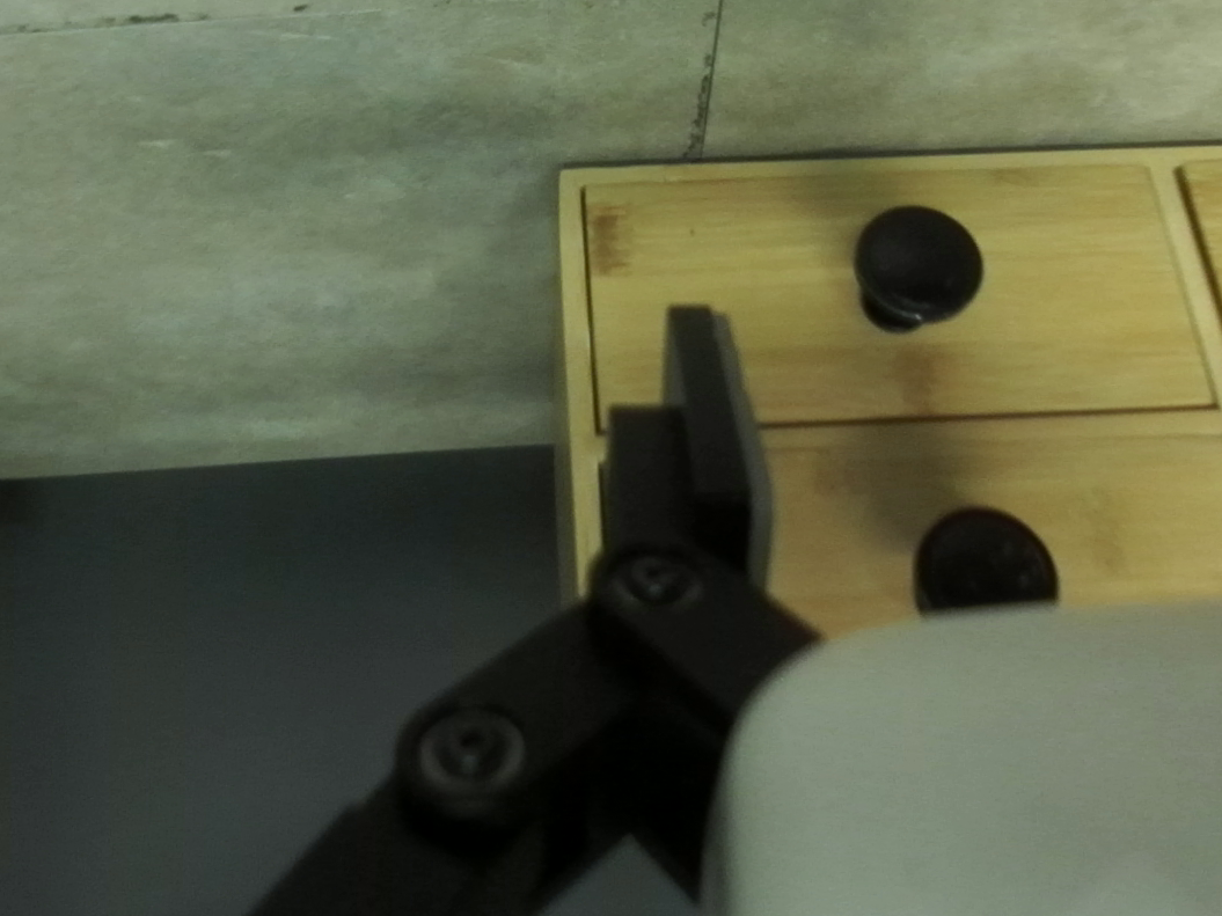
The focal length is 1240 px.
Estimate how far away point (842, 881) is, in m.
0.067
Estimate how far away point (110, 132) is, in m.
0.315
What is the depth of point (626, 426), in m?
0.136
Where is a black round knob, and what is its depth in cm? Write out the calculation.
Pixel: (914, 242)
Edge pixels: (859, 282), (976, 246)
Span in pixels = sqrt((976 - 859)**2 + (282 - 246)**2) = 122 px
Actual span ~ 3.0 cm
Distance from the camera = focal length * actual span / span in pixels = 1240 * 3.0 / 122 = 30.5 cm
